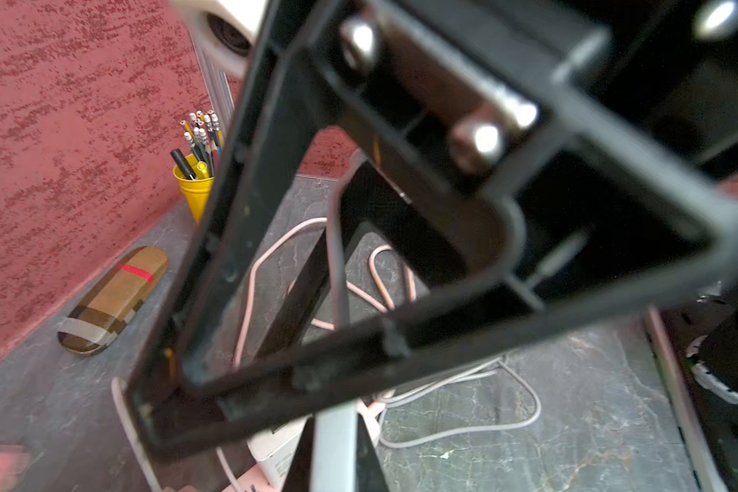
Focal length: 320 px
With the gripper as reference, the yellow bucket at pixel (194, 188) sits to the left.
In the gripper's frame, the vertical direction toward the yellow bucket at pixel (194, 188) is down.
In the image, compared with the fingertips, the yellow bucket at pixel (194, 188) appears higher.
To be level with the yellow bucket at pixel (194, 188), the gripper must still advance 0.37 m.
